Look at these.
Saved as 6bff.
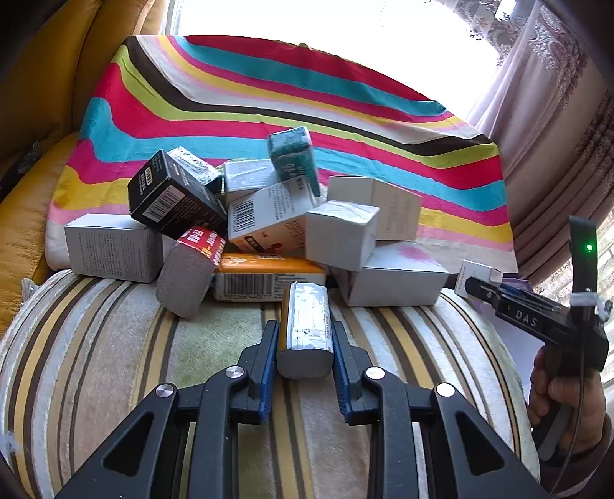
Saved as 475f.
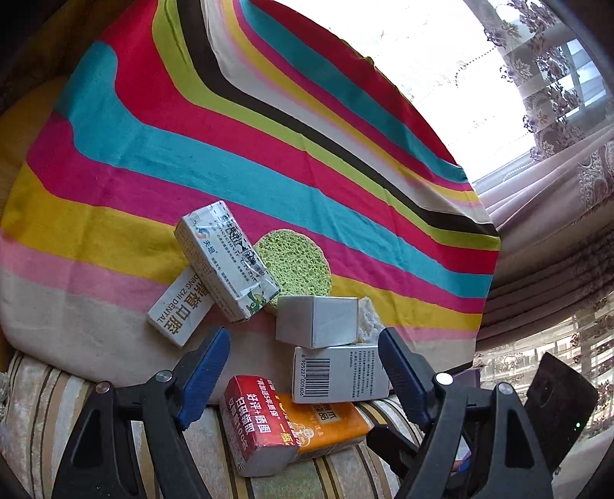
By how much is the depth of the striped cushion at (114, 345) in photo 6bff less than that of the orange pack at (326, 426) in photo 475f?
4.1 cm.

